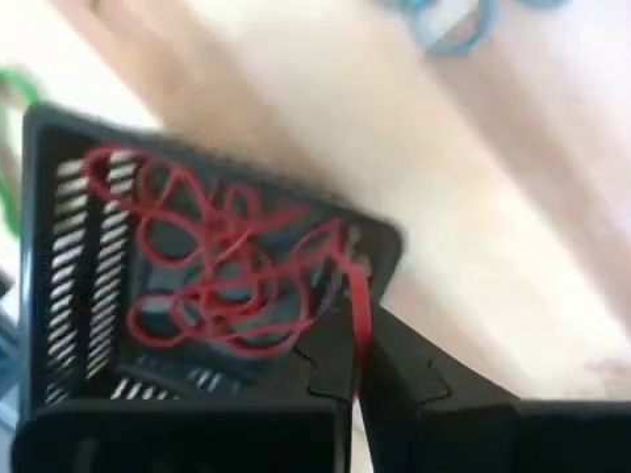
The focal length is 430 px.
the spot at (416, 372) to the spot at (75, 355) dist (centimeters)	17
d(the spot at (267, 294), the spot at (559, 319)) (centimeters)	13
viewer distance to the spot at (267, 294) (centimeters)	19
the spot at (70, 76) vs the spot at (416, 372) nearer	spot at (416, 372)
